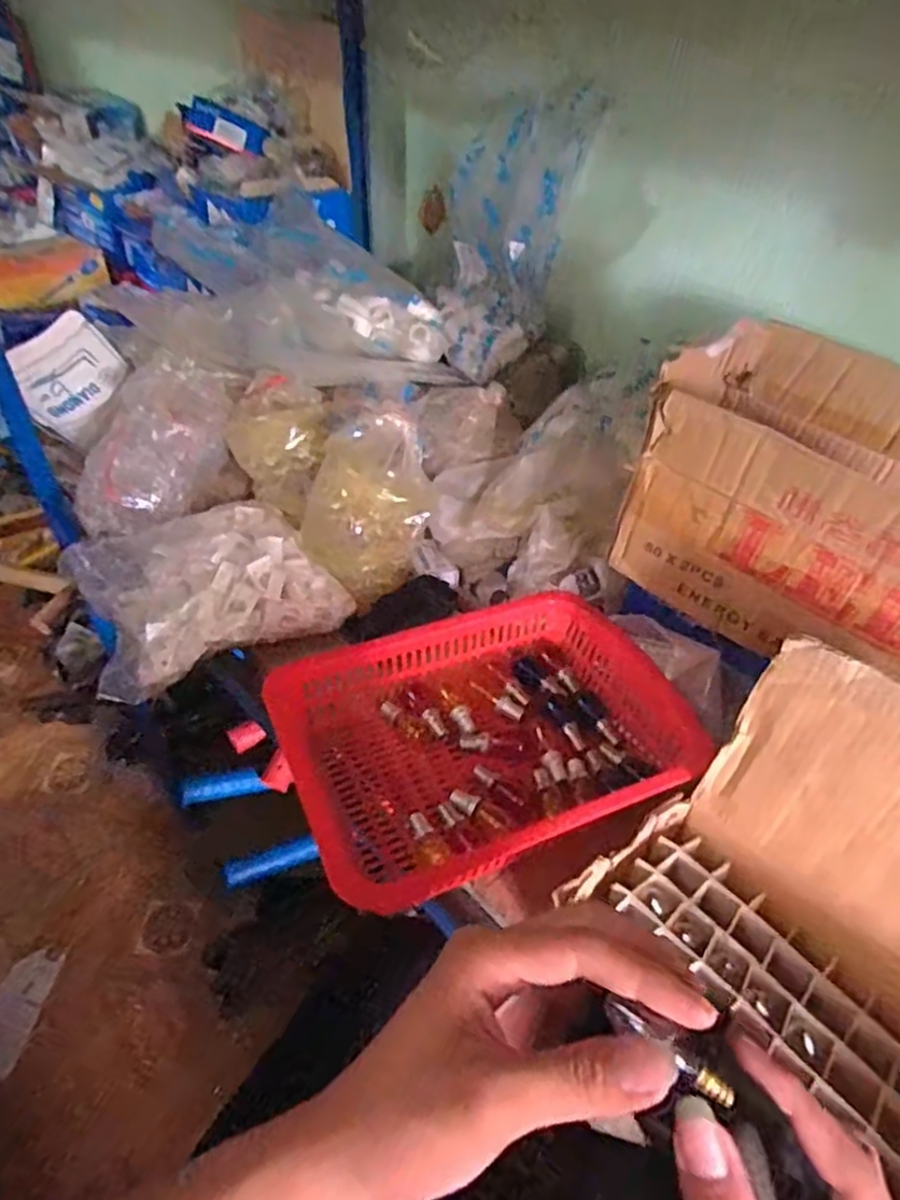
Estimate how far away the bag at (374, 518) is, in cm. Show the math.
Edges: (404, 411), (352, 599)
True span ~ 18.1 cm
Span in pixels = sqrt((404 - 352)**2 + (599 - 411)**2) = 195 px
Focal length ~ 710 px
Distance = focal length * true span / span in pixels = 710 * 18.1 / 195 = 65.9 cm
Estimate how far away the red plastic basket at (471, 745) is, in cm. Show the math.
Edges: (301, 807), (666, 676)
True span ~ 29.3 cm
Span in pixels = sqrt((666 - 301)**2 + (807 - 676)**2) = 388 px
Distance = focal length * true span / span in pixels = 710 * 29.3 / 388 = 53.6 cm
